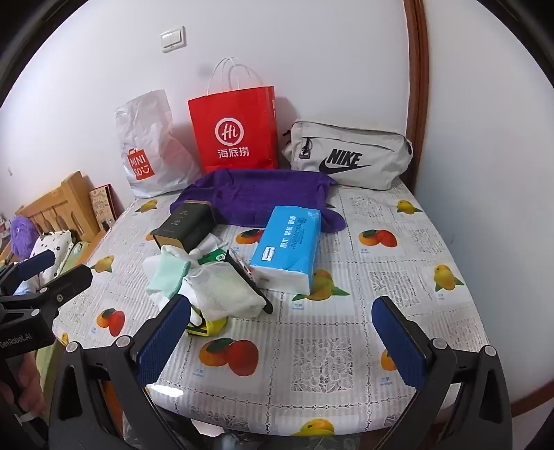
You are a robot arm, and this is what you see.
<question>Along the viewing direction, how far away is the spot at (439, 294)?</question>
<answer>Close to 28.4 centimetres.</answer>
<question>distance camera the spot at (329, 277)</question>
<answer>The camera is 34.3 centimetres from the spot at (329, 277).</answer>
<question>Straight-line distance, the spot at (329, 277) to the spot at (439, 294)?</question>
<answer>I get 20.7 centimetres.</answer>
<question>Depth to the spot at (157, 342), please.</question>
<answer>Close to 6.8 centimetres.</answer>
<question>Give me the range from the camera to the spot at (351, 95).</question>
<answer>It's roughly 55.9 centimetres from the lens.</answer>
